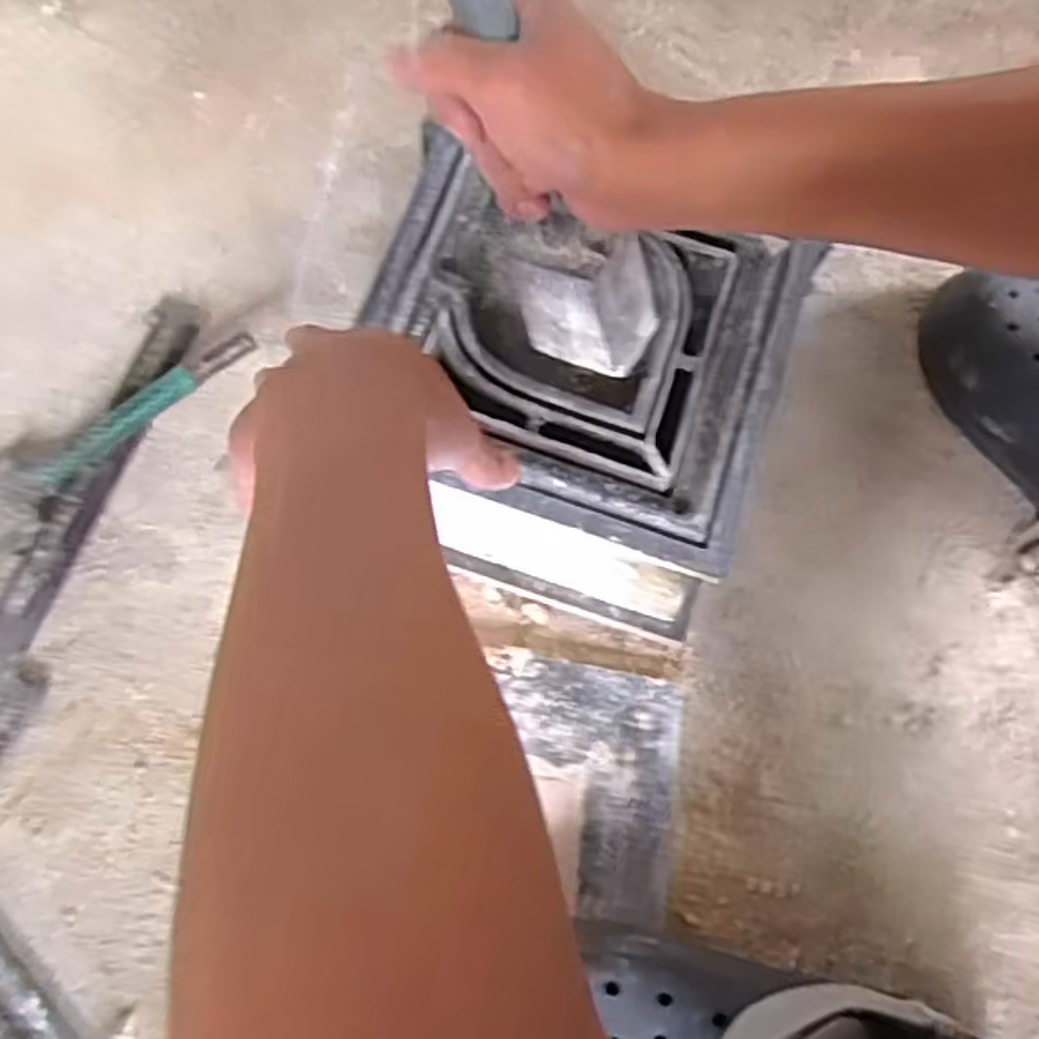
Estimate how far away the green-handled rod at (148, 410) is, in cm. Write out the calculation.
Opposite edges: (39, 484), (248, 333)
Real size ≈ 16.2 cm
Size in the image = sqrt((248 - 39)^2 + (484 - 333)^2) = 258 px
Focal length ≈ 910 px
Depth = focal length * real size / size in the image = 910 * 16.2 / 258 = 57.1 cm
